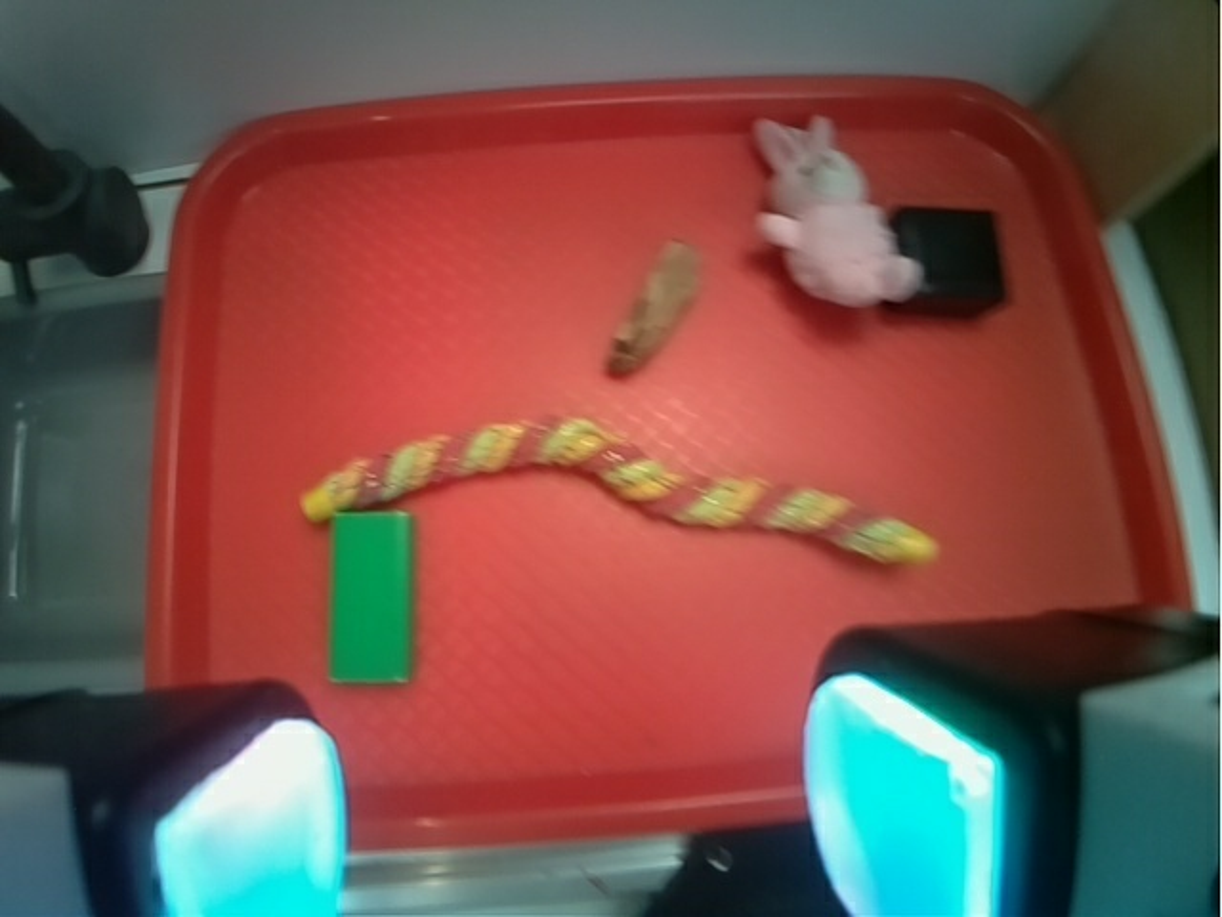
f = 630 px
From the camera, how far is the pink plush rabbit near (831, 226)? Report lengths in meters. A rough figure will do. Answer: 0.24
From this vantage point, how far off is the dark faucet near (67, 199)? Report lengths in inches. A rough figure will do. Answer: 10
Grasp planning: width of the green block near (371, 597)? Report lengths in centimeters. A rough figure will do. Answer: 3
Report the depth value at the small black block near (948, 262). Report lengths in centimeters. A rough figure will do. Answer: 25
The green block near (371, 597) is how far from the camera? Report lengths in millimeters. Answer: 225
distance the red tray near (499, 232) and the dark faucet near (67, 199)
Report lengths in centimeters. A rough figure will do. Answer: 19
